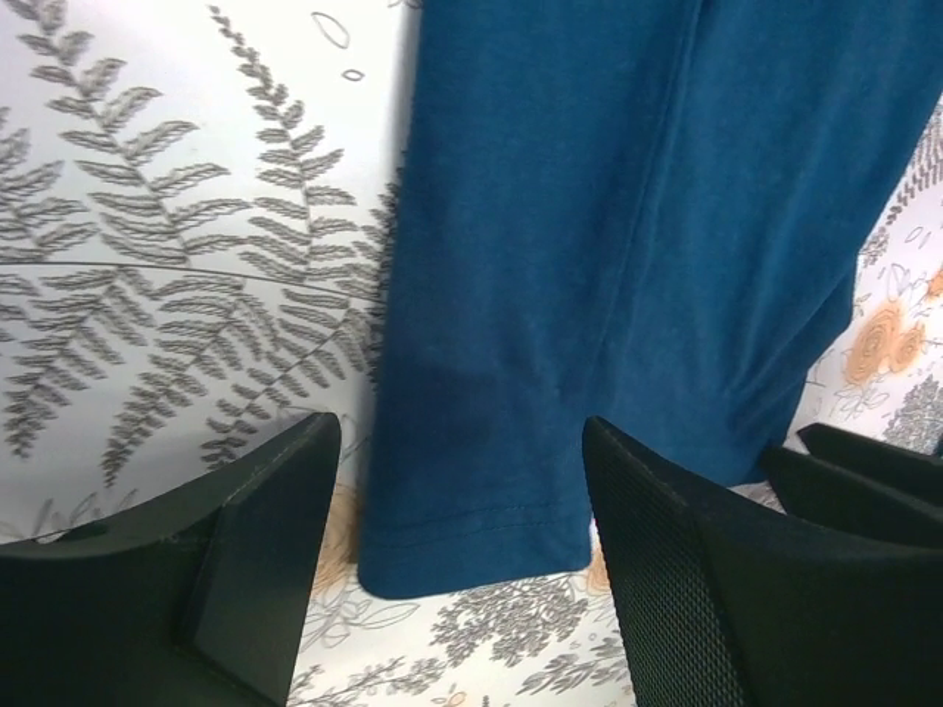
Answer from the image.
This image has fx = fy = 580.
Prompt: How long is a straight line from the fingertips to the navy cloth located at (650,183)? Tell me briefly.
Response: Measured at the fingertips, my distance to the navy cloth located at (650,183) is 9.1 centimeters.

